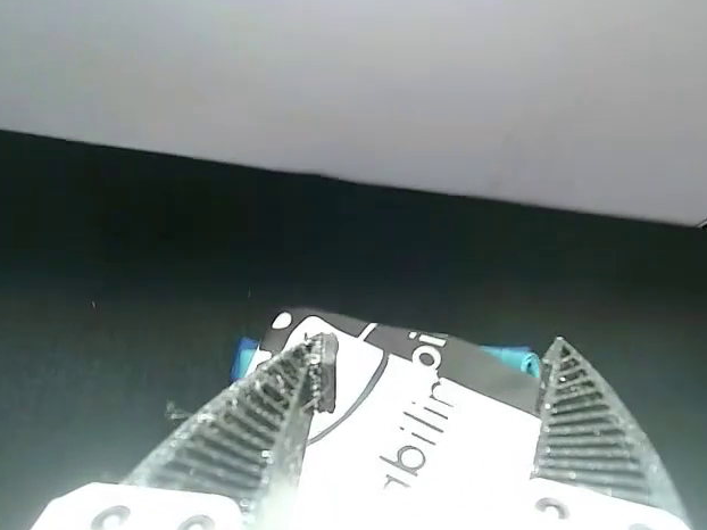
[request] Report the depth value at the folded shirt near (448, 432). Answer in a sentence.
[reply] The depth of the folded shirt near (448, 432) is 235 mm.
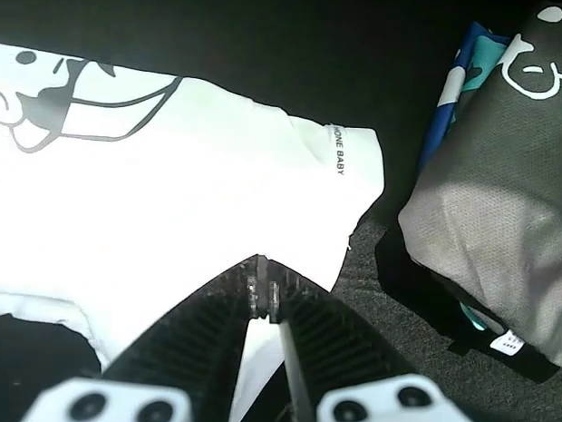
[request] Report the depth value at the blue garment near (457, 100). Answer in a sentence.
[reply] The depth of the blue garment near (457, 100) is 235 mm.
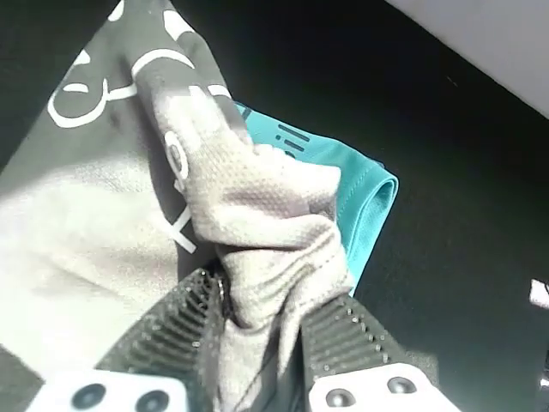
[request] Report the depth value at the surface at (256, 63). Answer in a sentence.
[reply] The depth of the surface at (256, 63) is 263 mm.
